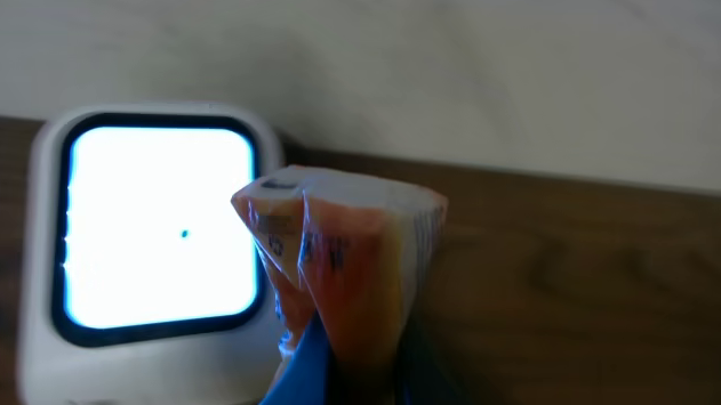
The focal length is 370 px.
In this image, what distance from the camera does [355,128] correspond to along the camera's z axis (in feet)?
0.810

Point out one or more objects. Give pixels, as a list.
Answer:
- packet (343, 270)

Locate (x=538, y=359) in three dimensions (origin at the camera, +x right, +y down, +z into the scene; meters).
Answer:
(0.111, 0.098, 0.231)

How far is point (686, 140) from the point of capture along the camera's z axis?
0.966ft

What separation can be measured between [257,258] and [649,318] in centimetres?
28.9

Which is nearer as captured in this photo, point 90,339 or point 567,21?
point 90,339

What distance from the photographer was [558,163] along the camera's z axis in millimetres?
307

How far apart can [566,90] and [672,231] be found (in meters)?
0.202

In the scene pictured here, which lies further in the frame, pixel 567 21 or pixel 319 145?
pixel 319 145

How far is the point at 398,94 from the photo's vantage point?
0.222 metres

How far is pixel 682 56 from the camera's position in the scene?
21.6cm

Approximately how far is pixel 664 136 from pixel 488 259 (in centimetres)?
17.4

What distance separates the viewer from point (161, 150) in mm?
143

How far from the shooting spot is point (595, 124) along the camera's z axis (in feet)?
0.867

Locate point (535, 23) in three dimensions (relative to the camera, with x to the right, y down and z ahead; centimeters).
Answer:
(8.9, -9.1, 18.8)

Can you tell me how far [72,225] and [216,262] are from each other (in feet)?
0.163

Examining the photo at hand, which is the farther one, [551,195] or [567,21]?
[551,195]

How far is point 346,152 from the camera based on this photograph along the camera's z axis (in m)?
0.271
